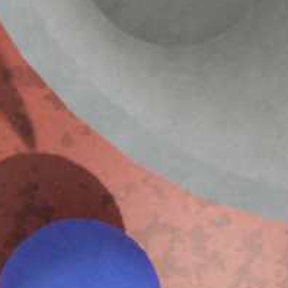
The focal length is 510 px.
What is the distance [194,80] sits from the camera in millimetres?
90

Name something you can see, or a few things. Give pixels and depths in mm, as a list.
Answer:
- cup (240,13): 129 mm

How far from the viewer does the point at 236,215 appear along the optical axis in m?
0.145

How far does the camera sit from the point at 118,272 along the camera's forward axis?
0.109m

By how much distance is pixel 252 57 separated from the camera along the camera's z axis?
105mm

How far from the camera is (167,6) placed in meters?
0.126

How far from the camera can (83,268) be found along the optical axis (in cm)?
10.6
